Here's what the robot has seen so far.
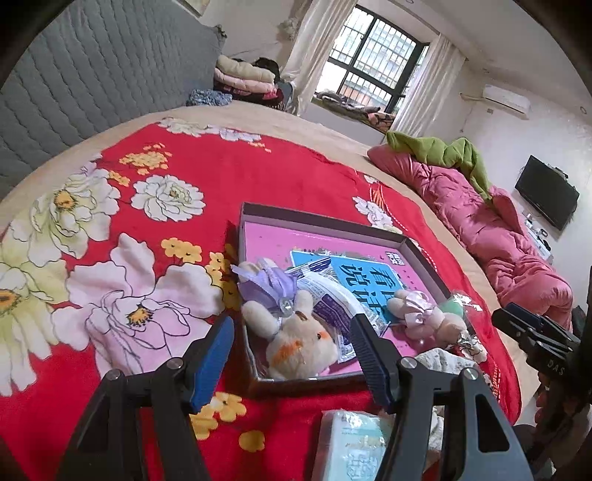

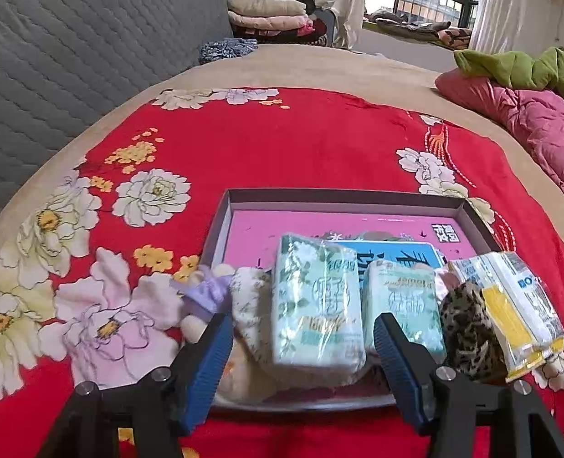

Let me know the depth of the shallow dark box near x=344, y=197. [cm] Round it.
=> Measured from the camera, the shallow dark box near x=344, y=197 is 31 centimeters away.
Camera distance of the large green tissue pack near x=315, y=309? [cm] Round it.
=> The camera is separated from the large green tissue pack near x=315, y=309 by 15 centimeters.
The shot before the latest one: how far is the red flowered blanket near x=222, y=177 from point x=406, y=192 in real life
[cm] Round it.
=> In the real scene, point x=406, y=192 and the red flowered blanket near x=222, y=177 are separated by 81 centimeters, point to point.
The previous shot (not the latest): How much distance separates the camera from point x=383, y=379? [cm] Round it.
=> The depth of point x=383, y=379 is 7 centimeters.
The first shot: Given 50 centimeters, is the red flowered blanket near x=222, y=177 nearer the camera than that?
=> Yes.
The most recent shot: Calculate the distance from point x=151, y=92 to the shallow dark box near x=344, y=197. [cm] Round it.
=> The vector from point x=151, y=92 to the shallow dark box near x=344, y=197 has a length of 69 centimeters.
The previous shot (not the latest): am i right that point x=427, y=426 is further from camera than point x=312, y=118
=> No.
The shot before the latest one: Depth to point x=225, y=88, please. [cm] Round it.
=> Looking through the camera, point x=225, y=88 is about 131 centimeters away.
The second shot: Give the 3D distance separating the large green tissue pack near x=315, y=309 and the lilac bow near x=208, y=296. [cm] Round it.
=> Going straight from the large green tissue pack near x=315, y=309 to the lilac bow near x=208, y=296 covers 8 centimeters.
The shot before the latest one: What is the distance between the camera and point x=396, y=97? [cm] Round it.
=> Measured from the camera, point x=396, y=97 is 270 centimeters away.
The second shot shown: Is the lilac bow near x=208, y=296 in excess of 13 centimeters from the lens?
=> Yes.
